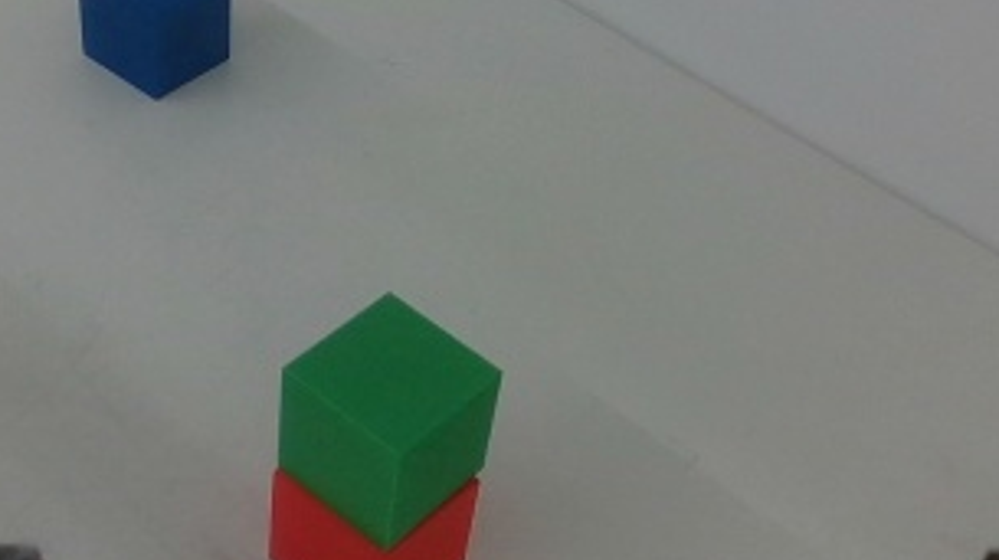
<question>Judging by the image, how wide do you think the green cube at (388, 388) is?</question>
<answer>I'd estimate 70 millimetres.</answer>
